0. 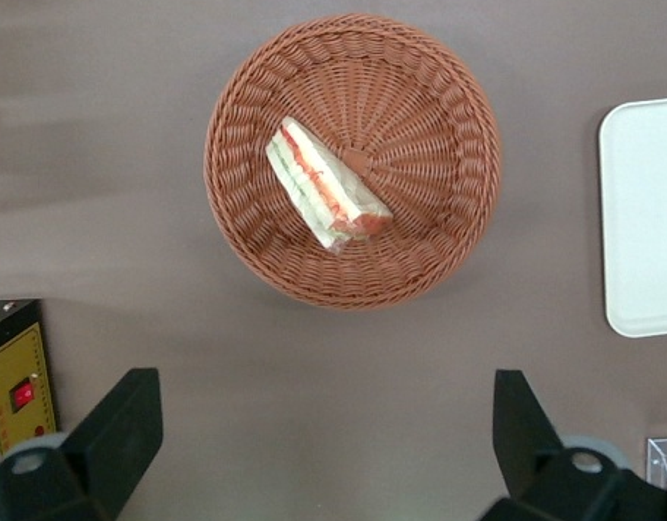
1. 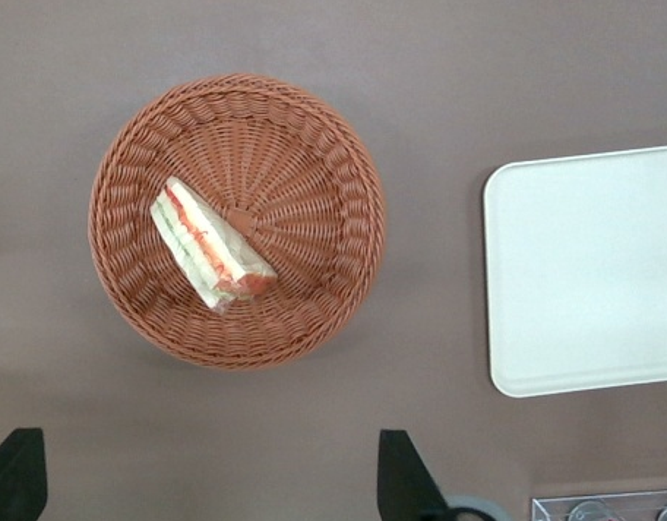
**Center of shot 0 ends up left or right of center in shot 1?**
left

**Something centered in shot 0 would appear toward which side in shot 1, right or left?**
left

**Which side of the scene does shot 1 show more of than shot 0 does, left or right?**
right

